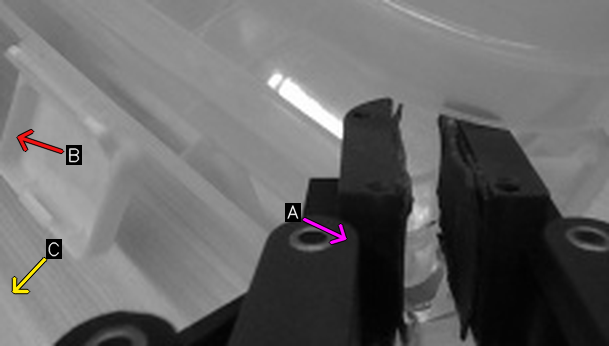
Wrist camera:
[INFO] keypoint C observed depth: 27.9 centimetres.
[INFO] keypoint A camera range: 7.2 centimetres.
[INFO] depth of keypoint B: 23.7 centimetres.
